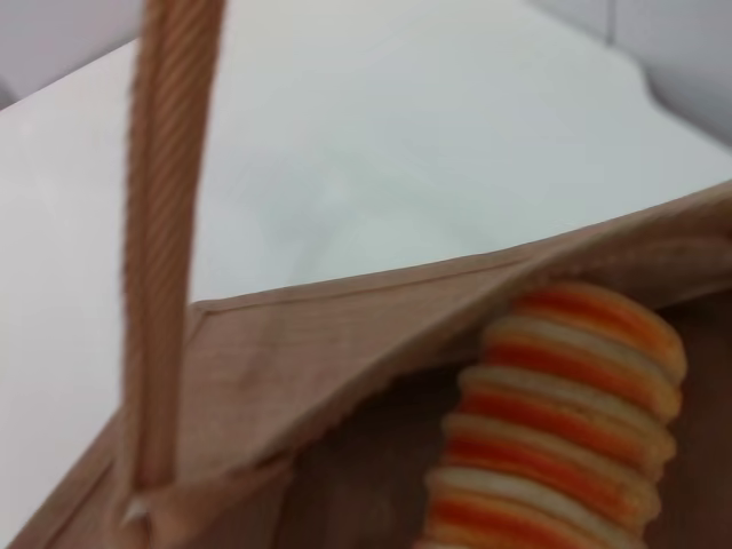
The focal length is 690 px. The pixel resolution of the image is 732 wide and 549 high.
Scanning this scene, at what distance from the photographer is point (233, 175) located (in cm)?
52.1

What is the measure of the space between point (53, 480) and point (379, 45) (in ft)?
1.352

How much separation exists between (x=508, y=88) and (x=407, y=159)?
0.095 meters

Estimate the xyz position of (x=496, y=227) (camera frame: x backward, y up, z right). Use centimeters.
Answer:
(-41.9, 3.0, 7.5)

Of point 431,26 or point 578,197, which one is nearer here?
point 578,197

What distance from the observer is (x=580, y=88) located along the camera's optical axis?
19.10 inches

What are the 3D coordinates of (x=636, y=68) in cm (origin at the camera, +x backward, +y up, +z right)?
(-48.4, 14.4, 18.2)

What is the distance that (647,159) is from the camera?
42.4 centimetres

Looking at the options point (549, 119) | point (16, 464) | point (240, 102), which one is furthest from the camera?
point (240, 102)

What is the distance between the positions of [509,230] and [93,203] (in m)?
0.324

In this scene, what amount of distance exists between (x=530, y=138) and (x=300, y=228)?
16.5 cm

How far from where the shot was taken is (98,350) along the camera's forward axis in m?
0.433

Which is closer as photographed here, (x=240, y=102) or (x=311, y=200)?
(x=311, y=200)

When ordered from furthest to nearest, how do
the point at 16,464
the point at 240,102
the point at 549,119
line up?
1. the point at 240,102
2. the point at 549,119
3. the point at 16,464

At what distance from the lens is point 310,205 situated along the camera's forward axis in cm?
47.6

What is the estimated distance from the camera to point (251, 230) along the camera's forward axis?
0.475m

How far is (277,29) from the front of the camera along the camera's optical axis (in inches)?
25.68

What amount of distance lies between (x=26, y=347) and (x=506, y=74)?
38.2cm

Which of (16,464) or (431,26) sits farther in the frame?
(431,26)

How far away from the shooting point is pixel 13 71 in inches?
26.78

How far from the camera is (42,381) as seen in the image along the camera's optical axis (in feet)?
1.404

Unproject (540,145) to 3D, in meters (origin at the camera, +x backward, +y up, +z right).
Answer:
(-0.457, 0.086, 0.110)

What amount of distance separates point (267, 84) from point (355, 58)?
78 mm
